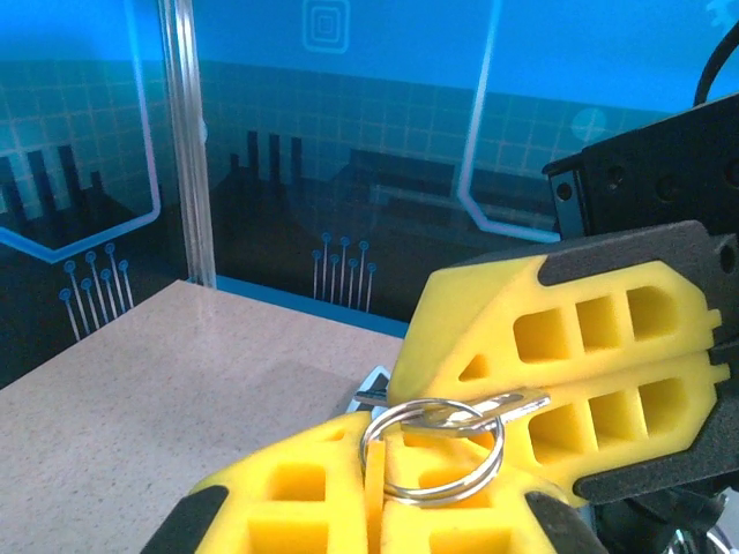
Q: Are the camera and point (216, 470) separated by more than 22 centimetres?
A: Yes.
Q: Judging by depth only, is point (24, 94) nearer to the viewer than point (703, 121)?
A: No.
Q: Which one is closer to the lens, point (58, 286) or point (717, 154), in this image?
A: Point (717, 154).
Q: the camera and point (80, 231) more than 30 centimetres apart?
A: Yes.
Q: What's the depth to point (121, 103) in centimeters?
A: Roughly 68.4 centimetres.
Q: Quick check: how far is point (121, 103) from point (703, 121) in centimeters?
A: Roughly 77.6 centimetres.
